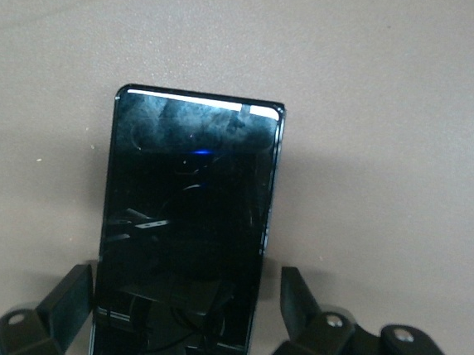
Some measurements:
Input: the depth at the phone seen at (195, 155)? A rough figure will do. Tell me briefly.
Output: I'd say 133 mm.
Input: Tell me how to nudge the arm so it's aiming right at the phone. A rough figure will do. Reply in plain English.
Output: 4 mm to the right and 64 mm up, then it's aligned.
